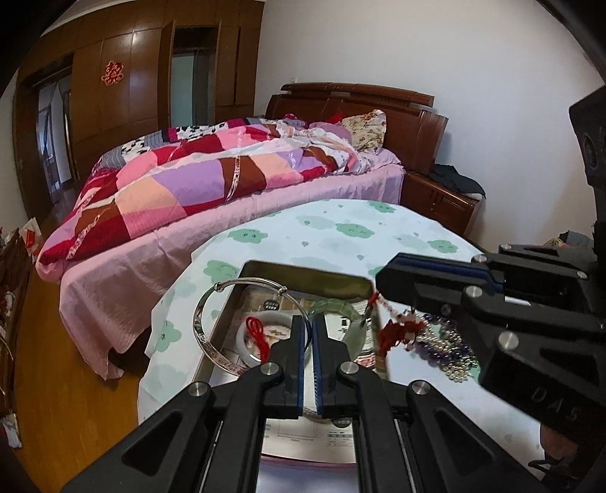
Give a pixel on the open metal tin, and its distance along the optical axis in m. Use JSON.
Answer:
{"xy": [303, 271], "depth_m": 0.267}

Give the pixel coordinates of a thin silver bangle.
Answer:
(200, 330)

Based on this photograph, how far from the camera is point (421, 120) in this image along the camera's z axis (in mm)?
1281

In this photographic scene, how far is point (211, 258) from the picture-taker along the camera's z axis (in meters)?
0.32

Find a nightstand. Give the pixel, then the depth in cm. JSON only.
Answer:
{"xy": [439, 197], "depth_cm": 128.7}

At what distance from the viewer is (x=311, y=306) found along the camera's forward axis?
10.75 inches

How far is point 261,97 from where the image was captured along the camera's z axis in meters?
2.73

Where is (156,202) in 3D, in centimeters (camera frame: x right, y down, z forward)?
(-47.9, -18.8, 62.3)

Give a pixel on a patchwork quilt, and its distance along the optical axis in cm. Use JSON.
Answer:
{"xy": [212, 178], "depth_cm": 75.2}

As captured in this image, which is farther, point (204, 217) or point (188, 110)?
point (188, 110)

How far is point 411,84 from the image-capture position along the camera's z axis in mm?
1333

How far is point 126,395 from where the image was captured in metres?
0.59

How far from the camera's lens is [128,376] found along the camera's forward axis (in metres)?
0.66

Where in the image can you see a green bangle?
(333,305)

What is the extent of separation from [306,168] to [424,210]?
2.869 ft

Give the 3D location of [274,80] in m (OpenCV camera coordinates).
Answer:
(-0.416, -2.416, 2.414)

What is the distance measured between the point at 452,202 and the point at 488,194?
45.1cm

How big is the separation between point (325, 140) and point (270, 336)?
1.33 metres

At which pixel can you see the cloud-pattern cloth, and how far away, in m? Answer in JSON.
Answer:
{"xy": [341, 227], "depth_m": 0.423}

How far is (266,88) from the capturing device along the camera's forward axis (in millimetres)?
2583

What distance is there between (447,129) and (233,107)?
2774 mm

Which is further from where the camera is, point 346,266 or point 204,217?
point 204,217

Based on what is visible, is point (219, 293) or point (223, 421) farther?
point (219, 293)
